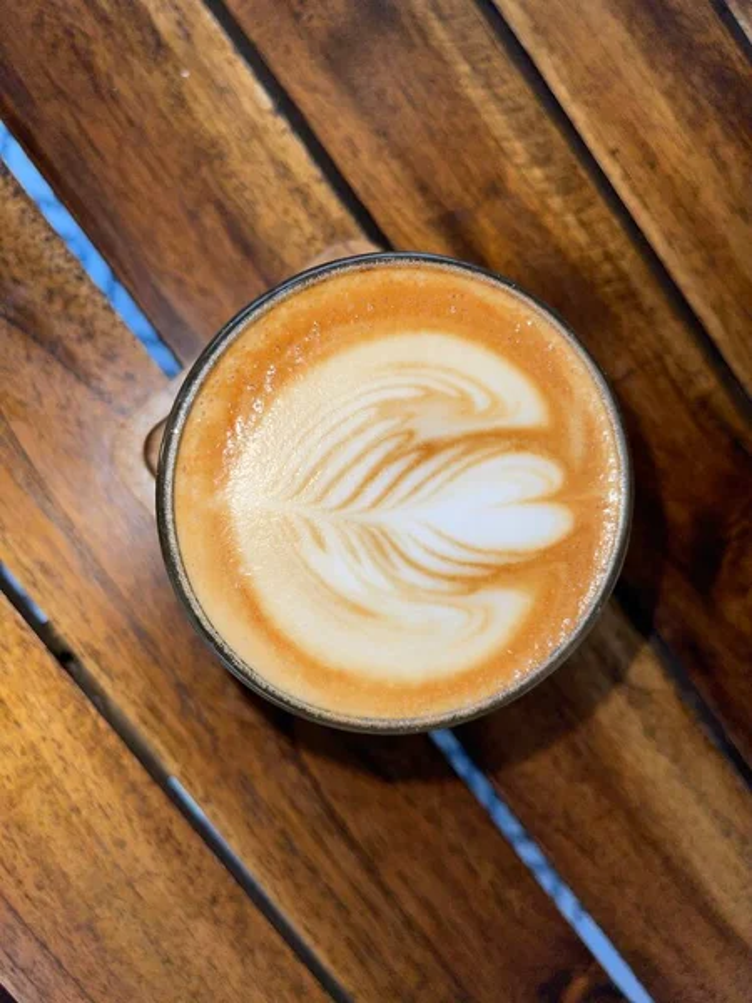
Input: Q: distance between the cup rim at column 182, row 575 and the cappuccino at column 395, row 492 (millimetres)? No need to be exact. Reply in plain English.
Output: approx 41mm
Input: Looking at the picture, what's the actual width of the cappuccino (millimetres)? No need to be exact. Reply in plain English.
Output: About 81mm across.
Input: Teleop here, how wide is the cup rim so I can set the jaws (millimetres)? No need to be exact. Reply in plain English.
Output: I'd put it at 85mm.
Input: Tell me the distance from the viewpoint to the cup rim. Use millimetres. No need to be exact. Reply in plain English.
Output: The camera is 273mm from the cup rim.
